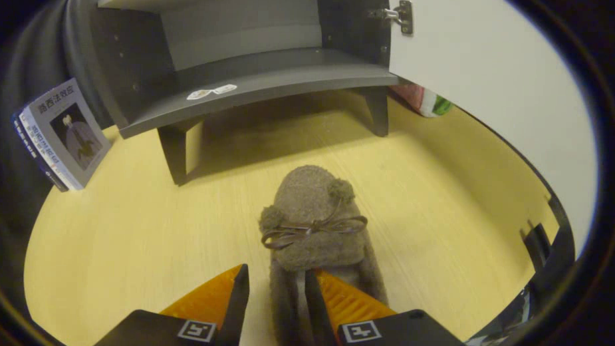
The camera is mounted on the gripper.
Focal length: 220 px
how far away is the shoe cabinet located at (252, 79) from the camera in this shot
24.6 cm
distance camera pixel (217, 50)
36.5 cm
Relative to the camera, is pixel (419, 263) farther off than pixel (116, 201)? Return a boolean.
False
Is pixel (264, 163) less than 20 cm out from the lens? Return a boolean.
False
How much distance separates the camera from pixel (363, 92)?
30.7 cm
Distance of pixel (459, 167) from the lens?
30.7 cm
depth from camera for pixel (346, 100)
43.4 cm
